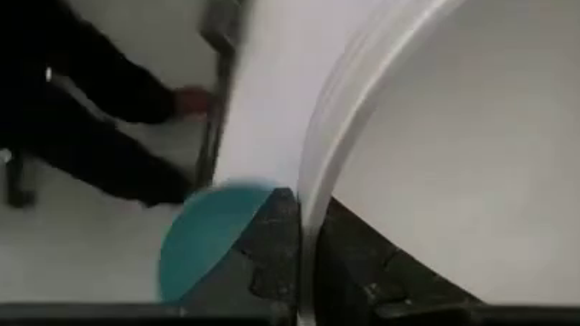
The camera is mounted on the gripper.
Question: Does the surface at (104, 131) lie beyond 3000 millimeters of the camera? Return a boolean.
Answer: False

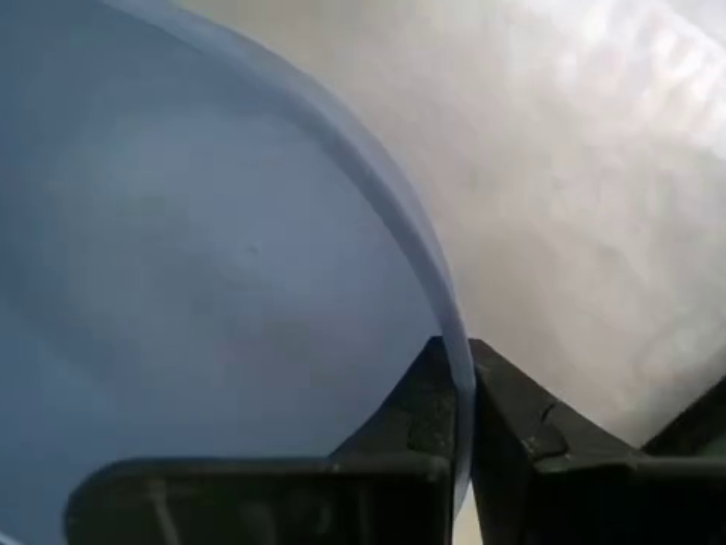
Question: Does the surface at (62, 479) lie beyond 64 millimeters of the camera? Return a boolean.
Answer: True

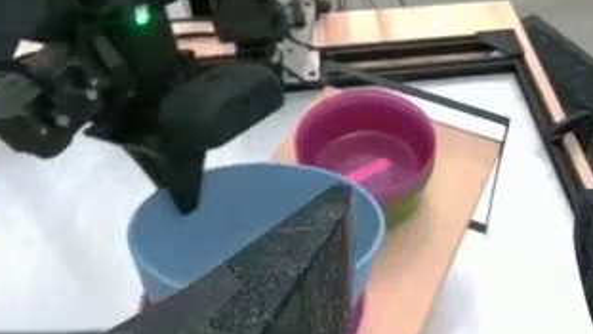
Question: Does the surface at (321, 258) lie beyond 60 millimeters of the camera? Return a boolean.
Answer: True

